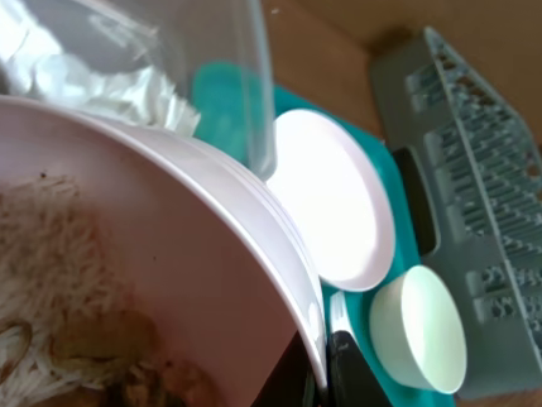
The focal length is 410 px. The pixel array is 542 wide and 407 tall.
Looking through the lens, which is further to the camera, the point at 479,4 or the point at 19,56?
the point at 479,4

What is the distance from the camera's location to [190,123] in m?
0.275

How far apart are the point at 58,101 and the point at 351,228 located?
0.913 ft

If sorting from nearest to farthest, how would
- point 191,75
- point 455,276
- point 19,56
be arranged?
point 19,56, point 191,75, point 455,276

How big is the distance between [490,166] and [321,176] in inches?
19.30

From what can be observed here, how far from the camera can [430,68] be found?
0.549 m

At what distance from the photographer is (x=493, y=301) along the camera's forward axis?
44.0 cm

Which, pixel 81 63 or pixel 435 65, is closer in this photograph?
pixel 81 63

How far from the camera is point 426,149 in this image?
1.745ft

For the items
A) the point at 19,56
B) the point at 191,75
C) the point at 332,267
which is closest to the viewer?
the point at 19,56

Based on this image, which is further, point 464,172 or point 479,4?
point 479,4

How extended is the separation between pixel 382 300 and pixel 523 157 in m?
0.690

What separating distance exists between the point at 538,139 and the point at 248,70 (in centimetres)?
102.0

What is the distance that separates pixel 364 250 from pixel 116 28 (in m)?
0.291

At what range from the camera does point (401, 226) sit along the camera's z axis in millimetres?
484

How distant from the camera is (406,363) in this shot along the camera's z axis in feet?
1.191

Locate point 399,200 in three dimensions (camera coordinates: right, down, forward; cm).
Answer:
(16.4, -0.4, 50.7)

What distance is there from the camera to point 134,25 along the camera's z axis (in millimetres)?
327

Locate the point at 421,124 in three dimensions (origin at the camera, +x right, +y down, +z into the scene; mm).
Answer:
(208, -109, 545)

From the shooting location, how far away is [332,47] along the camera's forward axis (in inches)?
22.18

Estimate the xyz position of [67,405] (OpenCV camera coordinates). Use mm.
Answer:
(-57, 57, 124)

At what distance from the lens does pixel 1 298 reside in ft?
0.395

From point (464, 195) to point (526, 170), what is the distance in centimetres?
50.1
